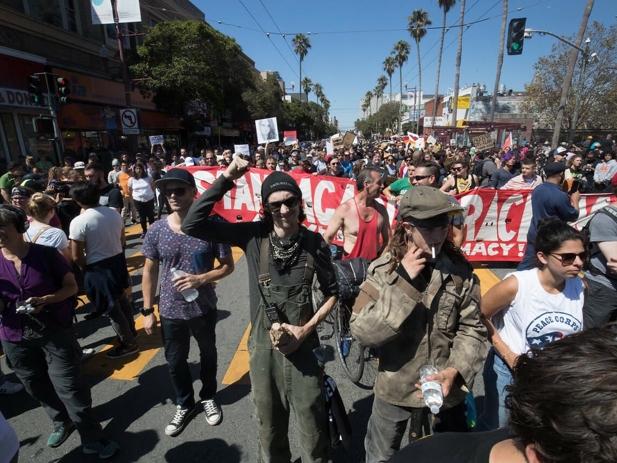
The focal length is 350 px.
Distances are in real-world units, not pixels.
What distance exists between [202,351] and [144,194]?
232 inches

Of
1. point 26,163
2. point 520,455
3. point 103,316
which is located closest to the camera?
point 520,455

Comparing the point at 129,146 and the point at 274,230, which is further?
the point at 129,146

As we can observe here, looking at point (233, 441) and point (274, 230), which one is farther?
point (233, 441)

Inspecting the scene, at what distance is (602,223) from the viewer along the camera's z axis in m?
2.89

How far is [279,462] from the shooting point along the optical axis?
7.30ft

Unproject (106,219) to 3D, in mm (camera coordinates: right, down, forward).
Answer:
(-2148, -127, 3658)

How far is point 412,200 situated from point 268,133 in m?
6.81

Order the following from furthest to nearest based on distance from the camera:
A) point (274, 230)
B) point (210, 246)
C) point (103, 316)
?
point (103, 316), point (210, 246), point (274, 230)

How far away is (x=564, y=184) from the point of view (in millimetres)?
5920

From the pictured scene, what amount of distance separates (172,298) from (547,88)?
34.7 meters

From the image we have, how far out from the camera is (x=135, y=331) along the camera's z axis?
4.24 meters

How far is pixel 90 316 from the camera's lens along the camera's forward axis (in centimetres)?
460

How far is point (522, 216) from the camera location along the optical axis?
21.1 feet

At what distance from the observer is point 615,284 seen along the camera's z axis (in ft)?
9.60

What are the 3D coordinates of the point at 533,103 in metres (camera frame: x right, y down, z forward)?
(19.93, -11.38, 31.18)

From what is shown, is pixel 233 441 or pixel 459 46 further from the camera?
pixel 459 46

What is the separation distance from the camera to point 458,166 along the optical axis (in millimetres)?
7280

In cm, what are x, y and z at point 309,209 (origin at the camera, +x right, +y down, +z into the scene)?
(2, -46, 711)

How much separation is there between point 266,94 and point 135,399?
35.5 m

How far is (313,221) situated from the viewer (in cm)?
711

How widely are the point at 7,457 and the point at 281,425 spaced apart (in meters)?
1.38

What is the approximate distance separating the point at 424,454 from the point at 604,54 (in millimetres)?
33427
